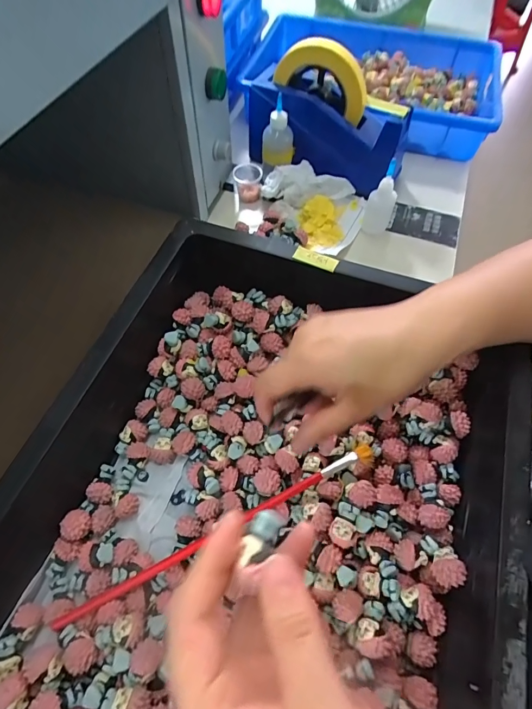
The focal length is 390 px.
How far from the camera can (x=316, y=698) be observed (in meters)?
0.118

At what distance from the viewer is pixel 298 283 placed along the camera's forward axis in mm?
363

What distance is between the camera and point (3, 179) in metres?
0.502

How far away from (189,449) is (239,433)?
0.141 ft

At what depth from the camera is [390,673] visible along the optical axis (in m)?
0.244

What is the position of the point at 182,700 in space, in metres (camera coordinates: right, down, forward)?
(-0.027, 0.109, 0.124)

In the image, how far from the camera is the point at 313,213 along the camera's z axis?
0.486 metres

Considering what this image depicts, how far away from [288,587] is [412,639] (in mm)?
179

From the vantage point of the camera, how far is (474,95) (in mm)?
627

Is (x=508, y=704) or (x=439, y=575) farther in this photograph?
(x=439, y=575)

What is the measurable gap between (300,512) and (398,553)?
72 mm

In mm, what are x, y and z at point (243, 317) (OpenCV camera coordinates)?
(-21, -34, 360)

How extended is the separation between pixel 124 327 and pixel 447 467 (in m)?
0.270

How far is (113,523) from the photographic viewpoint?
11.91 inches

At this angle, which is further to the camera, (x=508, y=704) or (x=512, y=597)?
(x=512, y=597)

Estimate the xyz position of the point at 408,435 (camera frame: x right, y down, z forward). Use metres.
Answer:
(0.116, 0.066, 0.321)

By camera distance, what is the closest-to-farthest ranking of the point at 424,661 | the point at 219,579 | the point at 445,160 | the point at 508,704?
the point at 219,579, the point at 508,704, the point at 424,661, the point at 445,160

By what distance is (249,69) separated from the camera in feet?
2.341

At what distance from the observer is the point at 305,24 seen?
82.2 centimetres

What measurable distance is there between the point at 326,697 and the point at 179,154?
457 millimetres

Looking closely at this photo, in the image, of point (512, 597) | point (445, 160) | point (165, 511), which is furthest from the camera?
point (445, 160)

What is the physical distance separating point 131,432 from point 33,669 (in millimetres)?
158
